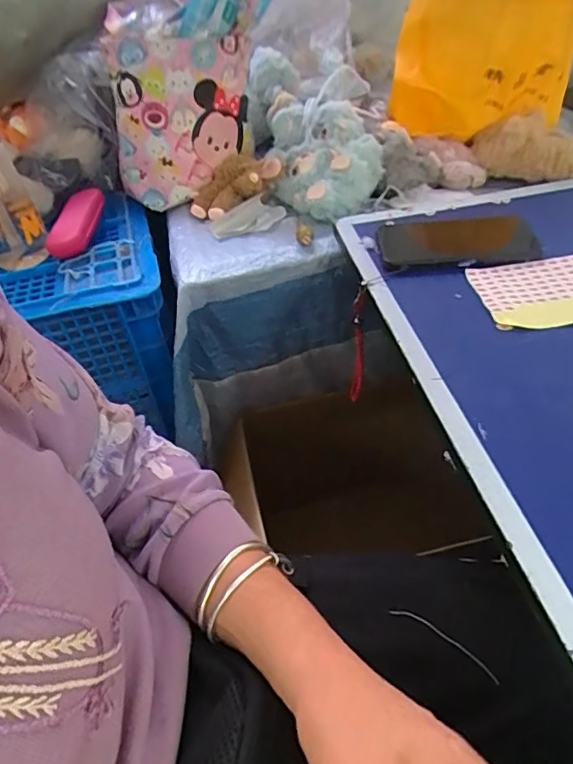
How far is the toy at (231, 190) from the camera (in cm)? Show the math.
Opposite edges: (190, 211), (280, 160)
Actual span ≈ 14.0 cm
Span in the image = √((280 − 190)² + (211 − 160)²) = 103 px
Focal length ≈ 510 px
Depth = focal length × actual span ÷ span in the image = 510 × 14.0 ÷ 103 = 69.3 cm
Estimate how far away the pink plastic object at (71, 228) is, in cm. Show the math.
Opposite edges: (97, 188), (57, 259)
Actual span ≈ 10.7 cm
Span in the image = √((97 − 57)² + (259 − 188)²) = 81 px
Depth = focal length × actual span ÷ span in the image = 510 × 10.7 ÷ 81 = 67.4 cm
